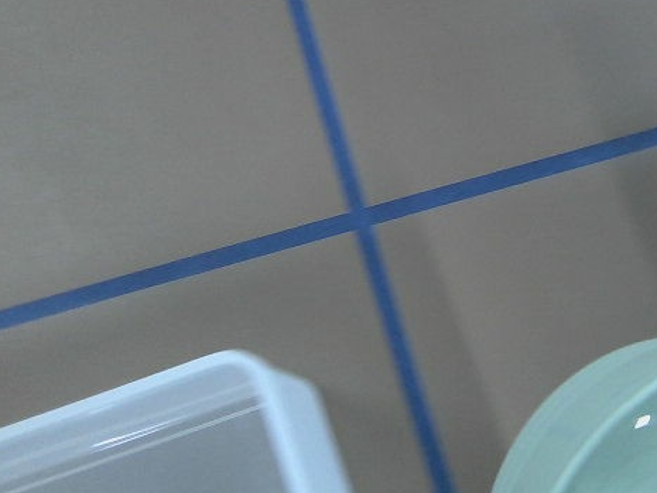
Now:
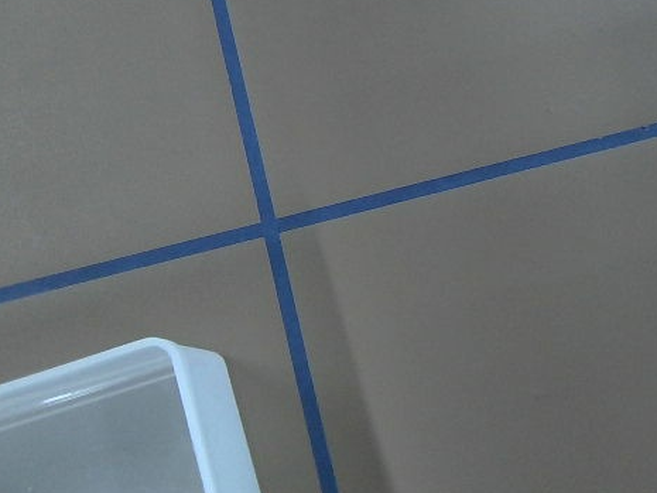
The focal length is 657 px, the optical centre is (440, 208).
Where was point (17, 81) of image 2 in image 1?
out of view
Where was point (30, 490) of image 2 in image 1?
out of view
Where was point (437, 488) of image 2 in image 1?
out of view
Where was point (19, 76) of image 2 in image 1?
out of view
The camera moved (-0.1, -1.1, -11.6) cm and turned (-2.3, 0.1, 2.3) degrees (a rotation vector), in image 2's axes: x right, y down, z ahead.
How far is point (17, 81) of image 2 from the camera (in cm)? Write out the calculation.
Match in image 1: out of view, so can't triangulate
Depth by eye ~ 44.9 cm
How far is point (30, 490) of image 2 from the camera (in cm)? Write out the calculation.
Match in image 1: out of view, so can't triangulate
Depth by eye ~ 40.4 cm
